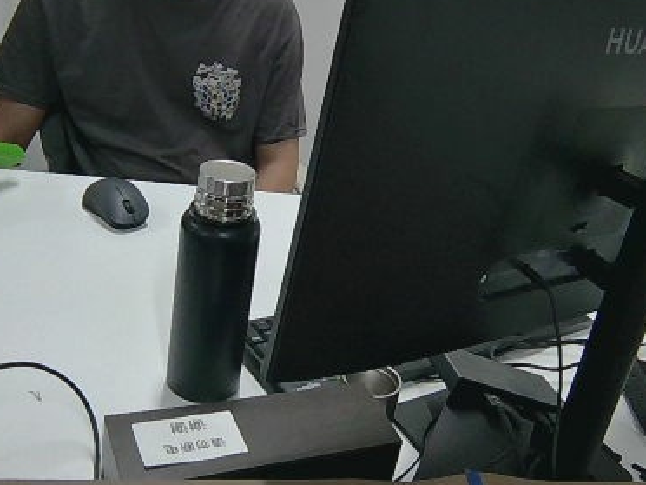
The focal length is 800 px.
How much farther into the scene does pixel (6, 235) lie than pixel (405, 252)?
A: 39.3 centimeters
B: 27.2 centimeters
Answer:
A: 39.3 centimeters
Can you tell if pixel (77, 407) is closer to the camera than pixel (356, 32)?
A: No
B: Yes
Answer:
A: No
In this image, which is closer: pixel (65, 126) or pixel (56, 470)?
A: pixel (65, 126)
B: pixel (56, 470)
Answer:
B: pixel (56, 470)
Estimate depth: pixel (424, 13).
A: 89.3 centimeters
B: 171.1 centimeters
C: 328.0 centimeters
D: 46.6 centimeters
Answer:
D: 46.6 centimeters
Length of the straight line joining pixel (6, 235) and pixel (356, 32)?
A: 130.9 centimeters
B: 46.4 centimeters
C: 65.6 centimeters
D: 92.7 centimeters
Answer:
C: 65.6 centimeters
From pixel (405, 252), how far is pixel (424, 13)?
A: 10.1 centimeters
B: 52.5 centimeters
C: 30.3 centimeters
D: 17.4 centimeters
Answer:
D: 17.4 centimeters
